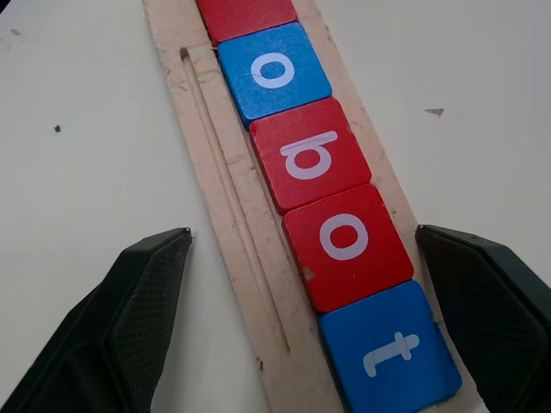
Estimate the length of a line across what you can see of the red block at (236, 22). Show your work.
Real span: about 2.8 cm
Endpoints: (204, 22), (289, 22)
Apparent span = 289 - 204 = 85 px
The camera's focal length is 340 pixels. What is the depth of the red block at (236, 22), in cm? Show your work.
Distance from the camera = focal length * real span / apparent span = 340 * 2.8 / 85 = 11.2 cm
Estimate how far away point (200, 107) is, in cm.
10.7
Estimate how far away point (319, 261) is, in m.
0.090
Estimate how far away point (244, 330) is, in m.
0.100
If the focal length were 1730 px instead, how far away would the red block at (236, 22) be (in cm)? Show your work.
Distance from the camera = focal length * real span / apparent span = 1730 * 2.8 / 85 = 57.0 cm
